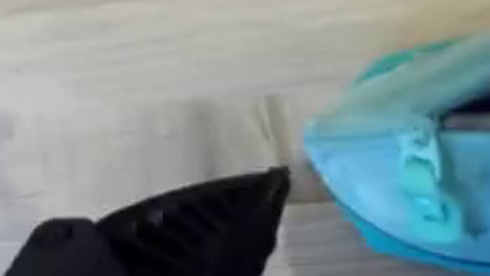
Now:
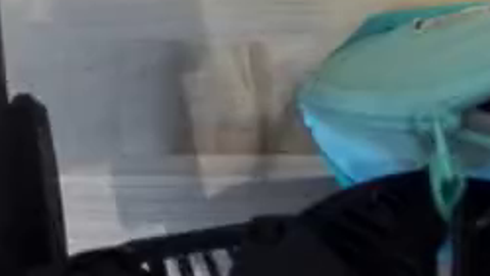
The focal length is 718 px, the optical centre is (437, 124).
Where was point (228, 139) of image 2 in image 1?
hidden
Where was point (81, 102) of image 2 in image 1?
[115, 166]
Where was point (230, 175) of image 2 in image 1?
hidden
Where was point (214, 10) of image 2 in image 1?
[230, 67]
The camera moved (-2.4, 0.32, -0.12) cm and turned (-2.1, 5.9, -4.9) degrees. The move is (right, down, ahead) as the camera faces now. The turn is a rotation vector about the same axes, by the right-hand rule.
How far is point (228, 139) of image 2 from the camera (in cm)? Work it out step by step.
Same point in image 1: hidden, so can't triangulate
Estimated depth ≈ 28.8 cm
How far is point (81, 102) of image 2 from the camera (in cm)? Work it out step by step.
Same point in image 1: (115, 166)
Lens distortion: small
Without the rotation = (115, 166) rotated by (2.1, -5.9, 4.9) degrees = (20, 109)
Shift in x = 20 − 81 = -61 px
Pixels from centre = 20 − 437 = -417 px
Depth = (focal length × move right − pixels from centre × move ahead) / shift = (718 × (-2.4) − (-417) × (-0.12)) / (-61) = (-1723.2 − 50.04) / (-61) = -1773.24 / (-61) = 29.1 cm
